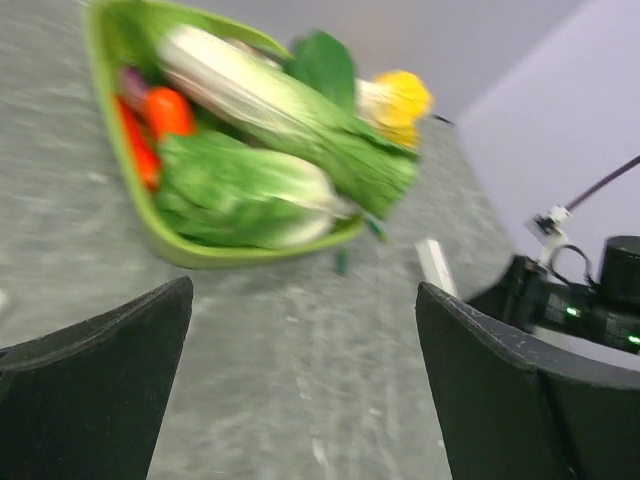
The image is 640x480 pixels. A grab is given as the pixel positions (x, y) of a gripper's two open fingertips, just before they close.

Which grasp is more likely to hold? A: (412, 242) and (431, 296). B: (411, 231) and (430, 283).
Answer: A

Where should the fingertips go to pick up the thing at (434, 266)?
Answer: [[411, 244], [437, 297]]

